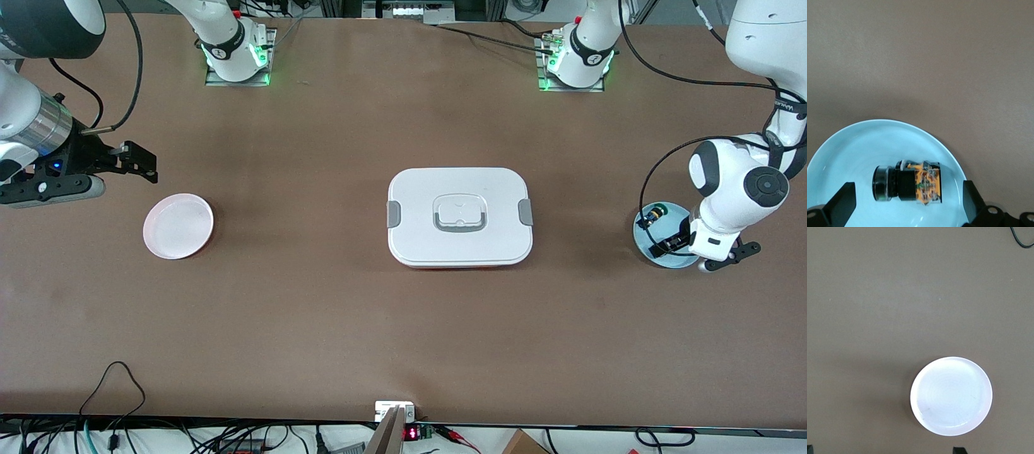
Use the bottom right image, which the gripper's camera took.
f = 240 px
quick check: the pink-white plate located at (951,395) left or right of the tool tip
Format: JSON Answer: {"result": "right"}
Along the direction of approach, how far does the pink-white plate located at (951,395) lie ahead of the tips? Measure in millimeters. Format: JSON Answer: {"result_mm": 376}
